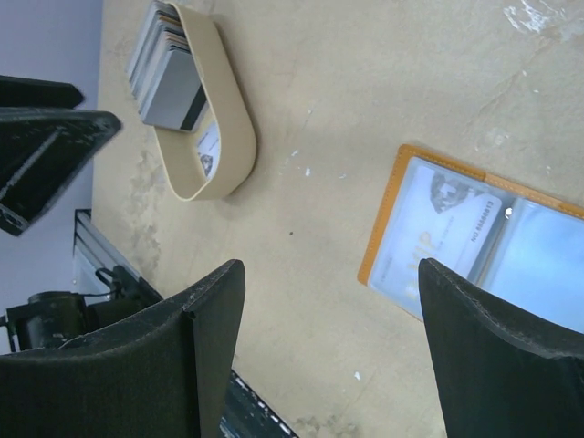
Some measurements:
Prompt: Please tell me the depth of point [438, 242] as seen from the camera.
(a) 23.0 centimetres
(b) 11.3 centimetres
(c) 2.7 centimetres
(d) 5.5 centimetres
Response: (a) 23.0 centimetres

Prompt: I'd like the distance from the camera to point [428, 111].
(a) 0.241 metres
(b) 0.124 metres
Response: (a) 0.241 metres

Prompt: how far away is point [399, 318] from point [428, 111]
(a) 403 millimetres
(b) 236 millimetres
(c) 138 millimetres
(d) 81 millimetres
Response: (c) 138 millimetres

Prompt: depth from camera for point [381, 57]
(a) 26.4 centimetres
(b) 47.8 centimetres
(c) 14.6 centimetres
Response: (a) 26.4 centimetres

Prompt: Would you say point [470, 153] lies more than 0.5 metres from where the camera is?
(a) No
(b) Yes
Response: (a) No

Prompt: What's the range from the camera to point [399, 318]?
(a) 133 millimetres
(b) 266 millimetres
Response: (b) 266 millimetres

